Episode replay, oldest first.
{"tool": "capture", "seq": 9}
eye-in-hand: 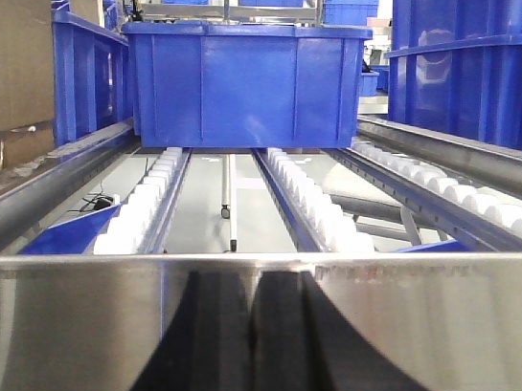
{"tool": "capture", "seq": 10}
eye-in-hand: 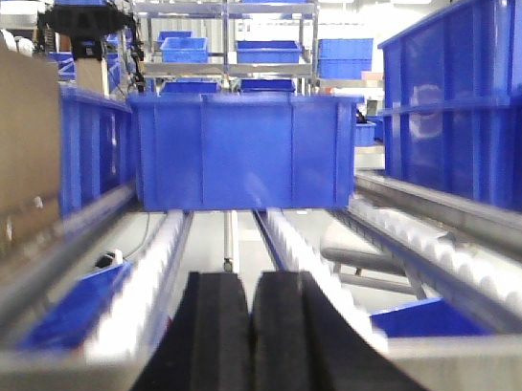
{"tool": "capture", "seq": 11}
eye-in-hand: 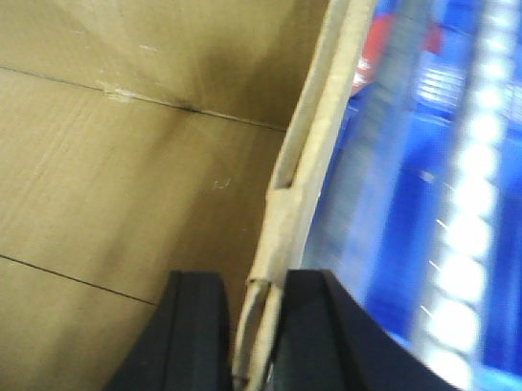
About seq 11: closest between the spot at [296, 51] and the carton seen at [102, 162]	The spot at [296, 51].
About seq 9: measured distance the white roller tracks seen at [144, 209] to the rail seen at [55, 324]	18.1 centimeters.
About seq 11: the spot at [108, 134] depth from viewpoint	35.5 centimeters.
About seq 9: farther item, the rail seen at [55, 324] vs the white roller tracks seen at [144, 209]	The white roller tracks.
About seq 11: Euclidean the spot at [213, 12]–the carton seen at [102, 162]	14.4 centimeters.
